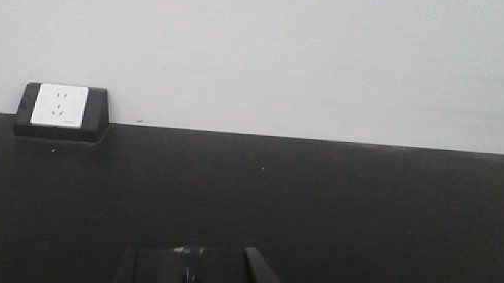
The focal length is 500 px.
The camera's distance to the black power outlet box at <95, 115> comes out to eighty-six centimetres.
